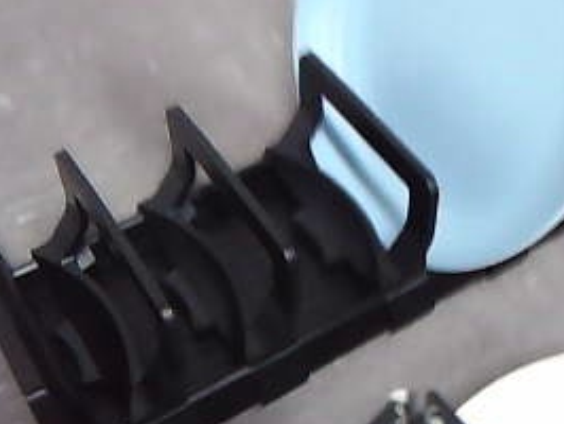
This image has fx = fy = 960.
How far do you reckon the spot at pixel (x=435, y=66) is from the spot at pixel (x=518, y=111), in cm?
5.6 centimeters
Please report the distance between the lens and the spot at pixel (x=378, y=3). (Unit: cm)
47.0 centimeters
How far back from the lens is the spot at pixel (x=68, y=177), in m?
0.420 meters
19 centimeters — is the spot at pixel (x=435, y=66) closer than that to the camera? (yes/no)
no
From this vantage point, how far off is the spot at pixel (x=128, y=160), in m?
0.527 meters
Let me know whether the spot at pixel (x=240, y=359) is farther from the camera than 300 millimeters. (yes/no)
yes
